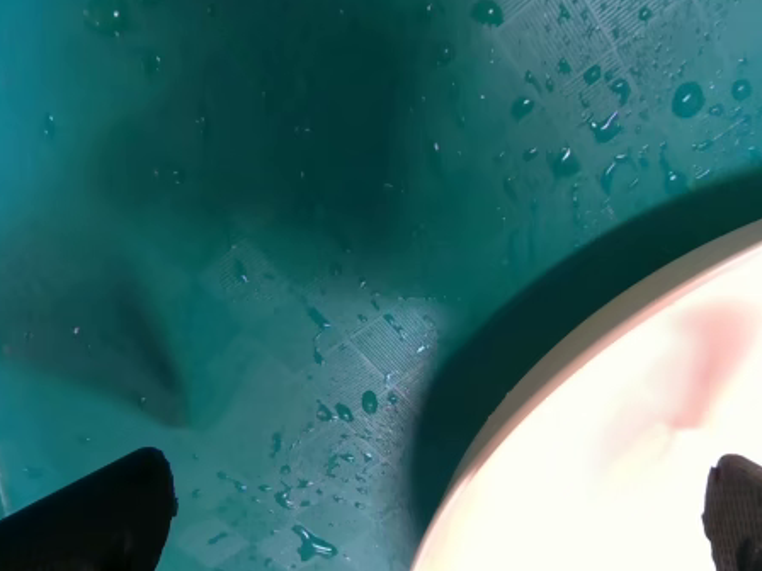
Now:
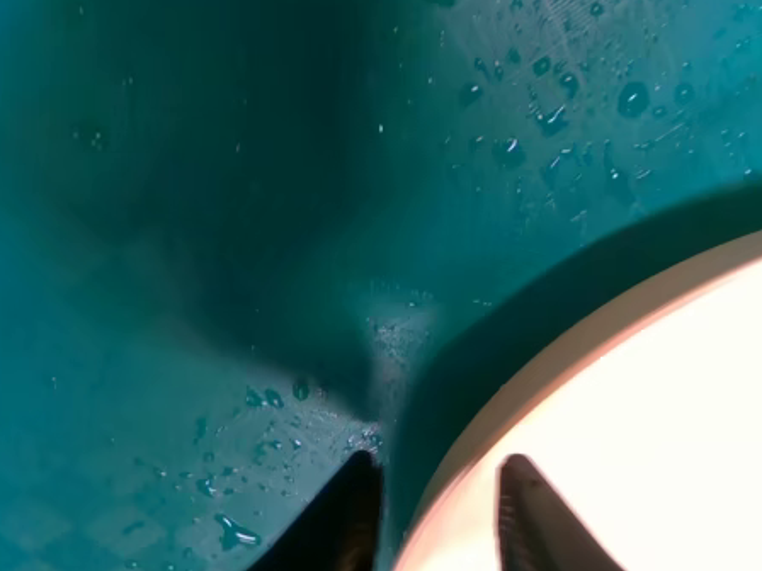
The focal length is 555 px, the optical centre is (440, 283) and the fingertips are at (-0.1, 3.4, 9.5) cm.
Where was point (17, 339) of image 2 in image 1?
[111, 360]
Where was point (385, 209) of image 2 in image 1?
[443, 225]
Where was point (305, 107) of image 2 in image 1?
[362, 132]
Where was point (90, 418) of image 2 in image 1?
[177, 435]
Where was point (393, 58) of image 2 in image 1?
[445, 78]
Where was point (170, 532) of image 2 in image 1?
[252, 543]
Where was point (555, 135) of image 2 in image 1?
[609, 141]
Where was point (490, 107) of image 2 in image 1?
[542, 119]
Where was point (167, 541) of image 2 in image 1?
[249, 551]
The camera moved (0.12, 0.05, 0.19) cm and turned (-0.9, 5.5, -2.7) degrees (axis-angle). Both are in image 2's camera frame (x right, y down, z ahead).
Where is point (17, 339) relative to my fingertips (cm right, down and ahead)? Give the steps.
Match in image 1: (111, 360)
Lens distortion: small, but the point shifts too little to triangulate reliably
Depth ≈ 9.2 cm
Right of the camera = (x − centre x) × depth ÷ focal length = (17 − 440) × 9.2 ÷ 555 = -7.0 cm
Down from the camera = (y − centre y) × depth ÷ focal length = (339 − 283) × 9.2 ÷ 555 = 0.9 cm
Offset = (right, down, depth) − fingertips = (-7.0, 0.9, 9.2) − (-0.1, 3.4, 9.5) = (-6.9, -2.5, -0.3) cm
Would closing now pinch that exact spot? no
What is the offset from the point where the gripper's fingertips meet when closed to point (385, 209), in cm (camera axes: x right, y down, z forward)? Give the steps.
Match in image 1: (443, 225)
Lens distortion: small
With the camera's turn undone = (443, 225) rotated by (0.9, -5.5, 2.7) degrees = (393, 215)
Shift in x = 393 − 385 = 8 px, too small to triangulate
Depth ≈ 8.9 cm
Right of the camera = (x − centre x) × depth ÷ focal length = (385 − 440) × 8.9 ÷ 555 = -0.9 cm
Down from the camera = (y − centre y) × depth ÷ focal length = (209 − 283) × 8.9 ÷ 555 = -1.2 cm
Offset = (right, down, depth) − fingertips = (-0.9, -1.2, 8.9) − (-0.1, 3.4, 9.5) = (-0.8, -4.6, -0.6) cm
Would closing now pinch that exact spot? no
